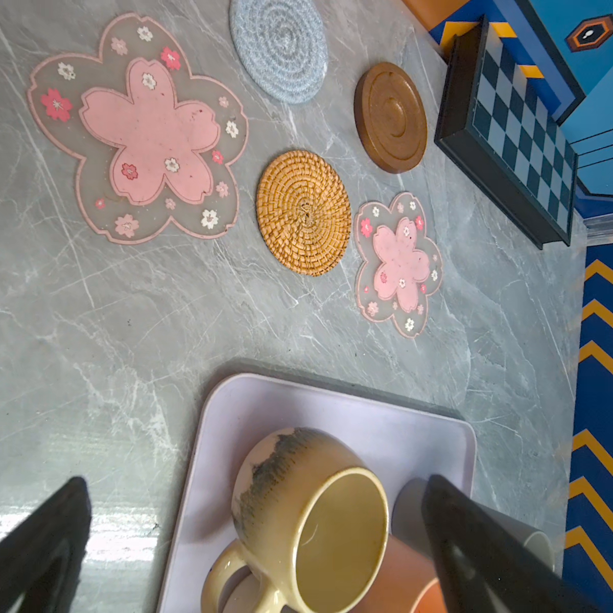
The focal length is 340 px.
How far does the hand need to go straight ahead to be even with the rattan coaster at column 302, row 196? 25.9 cm
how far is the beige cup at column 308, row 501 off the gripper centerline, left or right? 2.9 cm to the right
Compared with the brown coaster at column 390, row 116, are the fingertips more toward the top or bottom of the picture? Bottom
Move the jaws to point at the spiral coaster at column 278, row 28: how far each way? 1.7 cm to the right, 15.3 cm up
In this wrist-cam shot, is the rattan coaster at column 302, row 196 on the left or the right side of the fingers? Right
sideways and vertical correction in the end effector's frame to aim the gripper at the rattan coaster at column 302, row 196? 3.9 cm to the right, 2.6 cm up
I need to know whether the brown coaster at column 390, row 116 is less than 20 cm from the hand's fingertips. No
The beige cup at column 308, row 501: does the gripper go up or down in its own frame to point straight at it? Down
